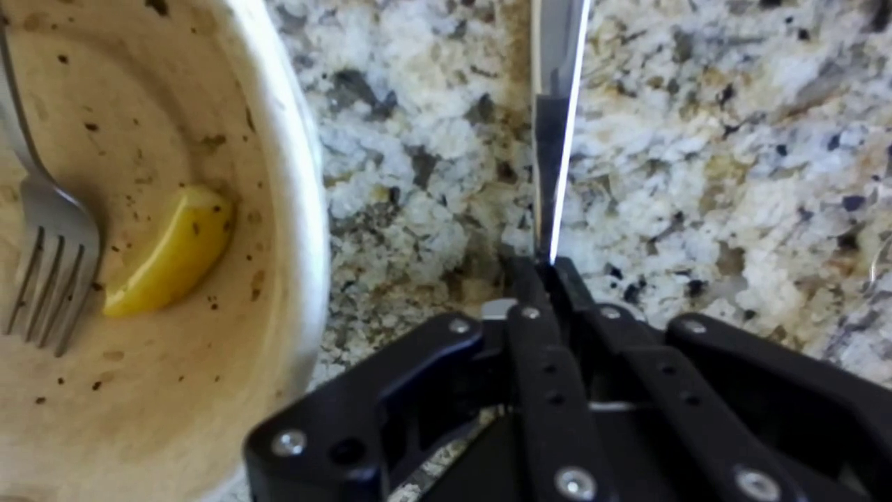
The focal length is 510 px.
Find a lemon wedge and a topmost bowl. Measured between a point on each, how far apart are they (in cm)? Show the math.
Lemon wedge: pixel (159, 277), depth ~ 16.2 cm
Topmost bowl: pixel (165, 107), depth ~ 15.5 cm
Gap across the image ~ 5.3 cm
Depth gap = 16.2 - 15.5 = 0.7 cm
Straight-line distance = sqrt(gap across the image**2 + depth gap**2) = sqrt(5.3**2 + 0.7**2) = 5.3 cm
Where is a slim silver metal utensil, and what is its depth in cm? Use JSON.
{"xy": [559, 32], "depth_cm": 14.3}
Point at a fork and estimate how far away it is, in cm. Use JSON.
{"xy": [63, 241], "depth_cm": 17.3}
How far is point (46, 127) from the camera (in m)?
0.160
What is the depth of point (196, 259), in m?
0.164
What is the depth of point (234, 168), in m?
0.160
